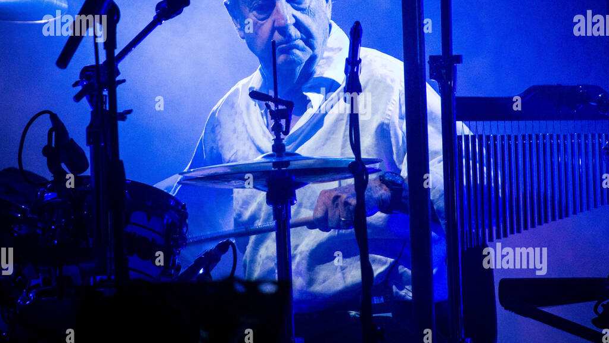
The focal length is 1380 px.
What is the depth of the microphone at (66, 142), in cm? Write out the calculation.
Edge pixels: (49, 114), (88, 168)
True span across the view ≈ 23.5 cm
Apparent span = √((88 − 49)² + (168 − 114)²) = 67 px
Depth = focal length × true span ÷ apparent span = 1380 × 23.5 ÷ 67 = 484.0 cm
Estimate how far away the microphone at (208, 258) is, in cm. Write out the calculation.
Edge pixels: (175, 277), (235, 263)
True span across the view ≈ 25.6 cm
Apparent span = √((235 − 175)² + (277 − 263)²) = 62 px
Depth = focal length × true span ÷ apparent span = 1380 × 25.6 ÷ 62 = 569.8 cm
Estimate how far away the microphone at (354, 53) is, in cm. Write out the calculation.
Edge pixels: (354, 23), (353, 93)
True span across the view ≈ 22.4 cm
Apparent span = √((354 − 353)² + (93 − 23)²) = 70 px
Depth = focal length × true span ÷ apparent span = 1380 × 22.4 ÷ 70 = 441.6 cm
